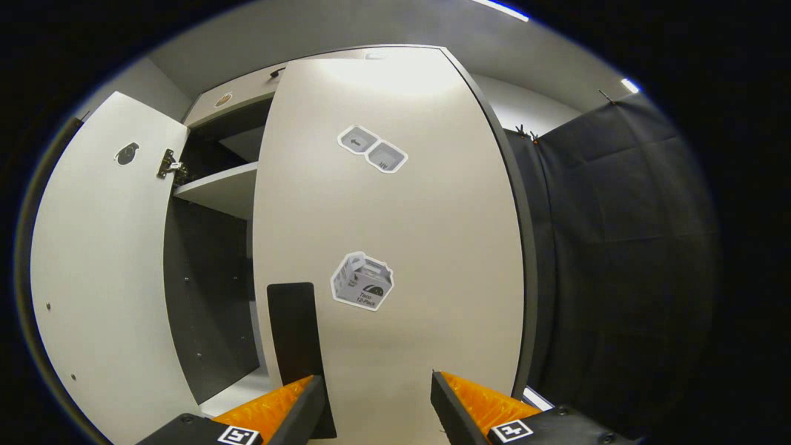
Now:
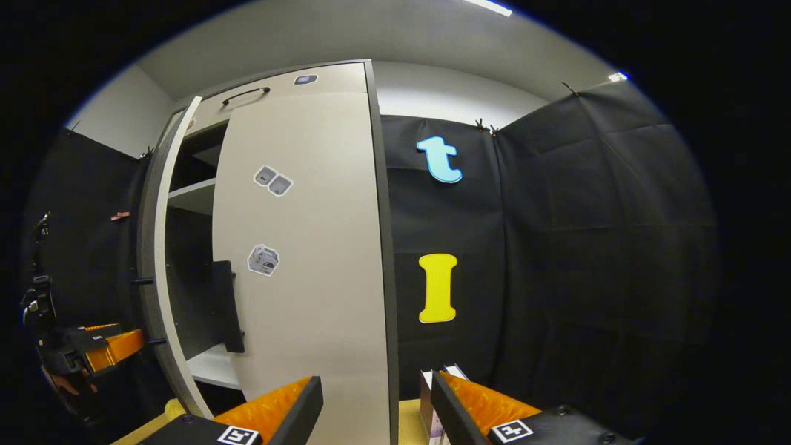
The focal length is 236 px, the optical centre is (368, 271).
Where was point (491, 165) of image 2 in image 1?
[536, 172]
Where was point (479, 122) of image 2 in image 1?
[519, 128]
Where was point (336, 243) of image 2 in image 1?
[474, 257]
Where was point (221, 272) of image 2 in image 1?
[290, 301]
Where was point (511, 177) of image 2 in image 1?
[557, 186]
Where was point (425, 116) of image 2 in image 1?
hidden
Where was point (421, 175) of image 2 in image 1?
hidden
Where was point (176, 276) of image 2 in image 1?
[198, 294]
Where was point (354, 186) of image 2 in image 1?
[487, 180]
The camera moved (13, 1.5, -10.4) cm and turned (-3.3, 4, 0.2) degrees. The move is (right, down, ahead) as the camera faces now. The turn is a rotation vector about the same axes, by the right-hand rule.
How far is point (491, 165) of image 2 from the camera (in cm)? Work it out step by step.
Same point in image 1: (536, 172)
Lens distortion: too large to triangulate
Depth ≈ 94.8 cm
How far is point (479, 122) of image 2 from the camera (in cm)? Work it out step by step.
Same point in image 1: (519, 128)
Lens distortion: too large to triangulate
Depth ≈ 94.8 cm
